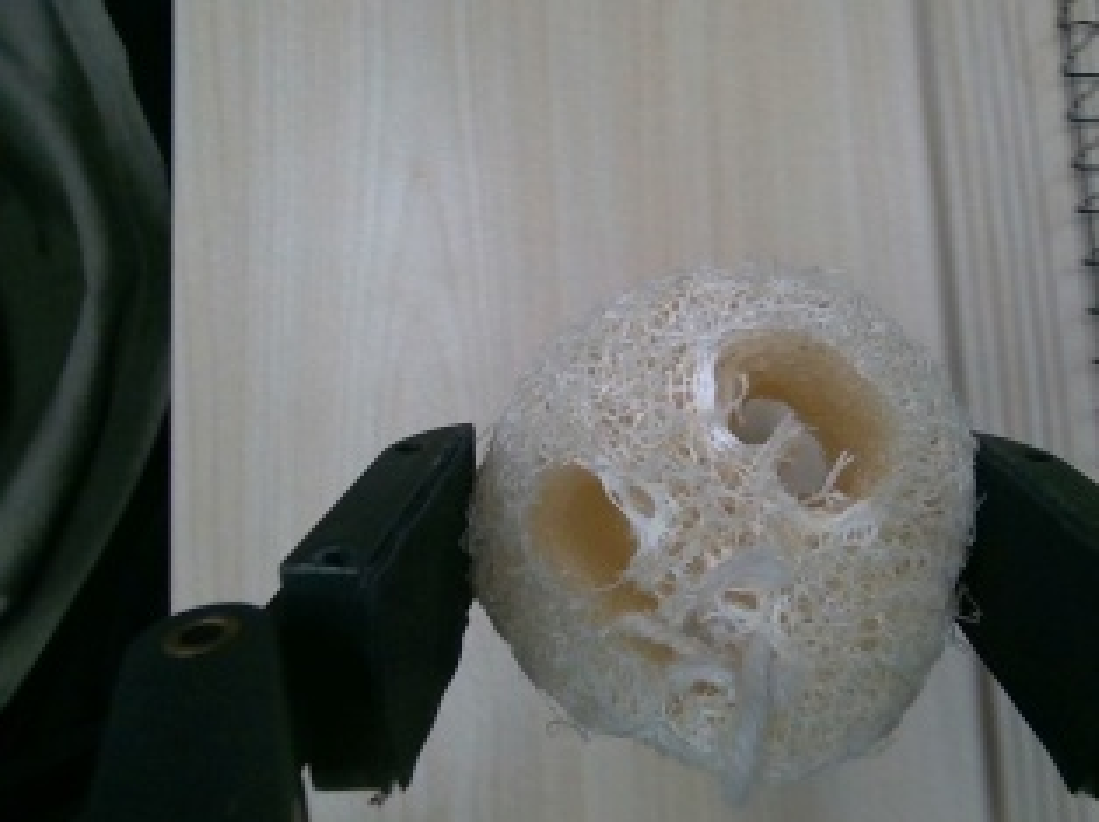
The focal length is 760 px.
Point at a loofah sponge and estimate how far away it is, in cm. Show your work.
Position in the image: (722, 533)
Edges: (629, 732), (835, 287)
Size in pixels = sqrt((835 - 629)^2 + (732 - 287)^2) = 490 px
True size ≈ 5.4 cm
Depth = focal length * true size / size in pixels = 760 * 5.4 / 490 = 8.4 cm
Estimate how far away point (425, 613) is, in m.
0.078
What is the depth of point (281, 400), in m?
0.207
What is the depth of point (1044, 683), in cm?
7.7
